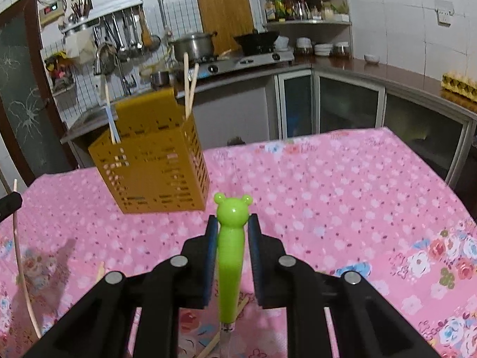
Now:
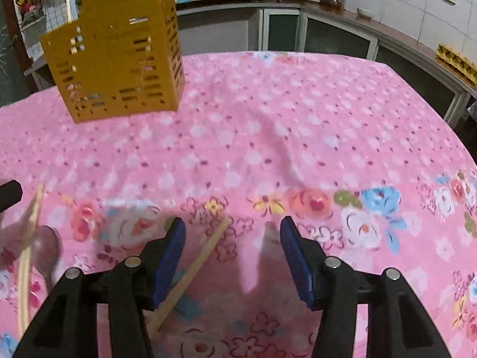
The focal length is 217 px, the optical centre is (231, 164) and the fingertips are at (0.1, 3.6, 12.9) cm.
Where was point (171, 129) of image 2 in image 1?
[201, 228]
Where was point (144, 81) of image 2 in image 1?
[178, 191]
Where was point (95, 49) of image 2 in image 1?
[137, 166]
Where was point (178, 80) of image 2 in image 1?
[204, 185]
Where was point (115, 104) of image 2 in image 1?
[156, 204]
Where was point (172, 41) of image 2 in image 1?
[196, 157]
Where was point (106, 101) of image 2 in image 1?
[149, 201]
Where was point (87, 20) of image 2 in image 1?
[128, 144]
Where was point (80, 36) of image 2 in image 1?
[124, 155]
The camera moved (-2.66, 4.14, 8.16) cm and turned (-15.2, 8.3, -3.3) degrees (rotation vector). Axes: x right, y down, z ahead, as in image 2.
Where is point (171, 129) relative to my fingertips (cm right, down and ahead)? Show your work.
Match in image 1: (201, 228)
Lens distortion: too large to triangulate
Depth ≈ 20.5 cm
Right of the camera ≈ -5.9 cm
Down from the camera ≈ -3.4 cm
From the fingertips = (right, down, depth) − fingertips = (-5.9, -3.4, 20.5) − (0.1, 3.6, 12.9) = (-6.0, -7.0, 7.6) cm
Between the fingers? no
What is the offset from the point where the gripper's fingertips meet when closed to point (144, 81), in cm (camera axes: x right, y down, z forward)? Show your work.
Match in image 1: (178, 191)
Lens distortion: too large to triangulate
Depth ≈ 20.2 cm
Right of the camera ≈ -9.1 cm
Down from the camera ≈ -8.6 cm
From the fingertips = (right, down, depth) − fingertips = (-9.1, -8.6, 20.2) − (0.1, 3.6, 12.9) = (-9.2, -12.2, 7.3) cm
Between the fingers? no
